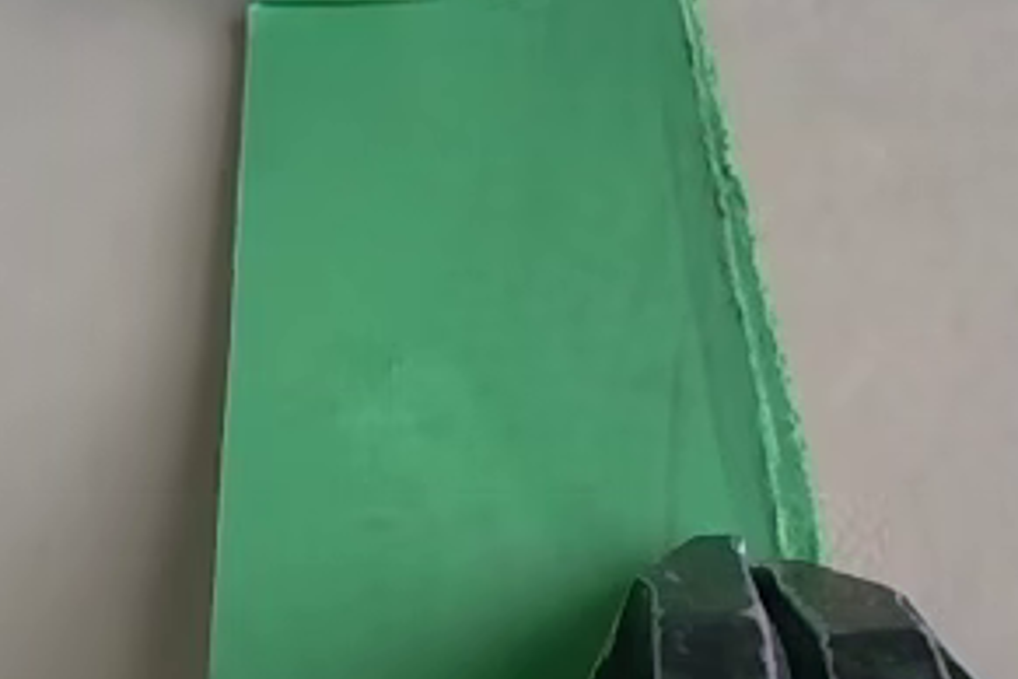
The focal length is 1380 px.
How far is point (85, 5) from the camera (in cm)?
13.5
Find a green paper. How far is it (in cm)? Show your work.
Pixel: (505, 365)
Edges: (238, 210), (751, 241)
Size in the image = √((751 - 238)² + (241 - 210)²) = 514 px
Actual size ≈ 4.6 cm
Depth = focal length × actual size / size in the image = 1380 × 4.6 / 514 = 12.4 cm
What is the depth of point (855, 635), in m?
0.085
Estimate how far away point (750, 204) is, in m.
0.120
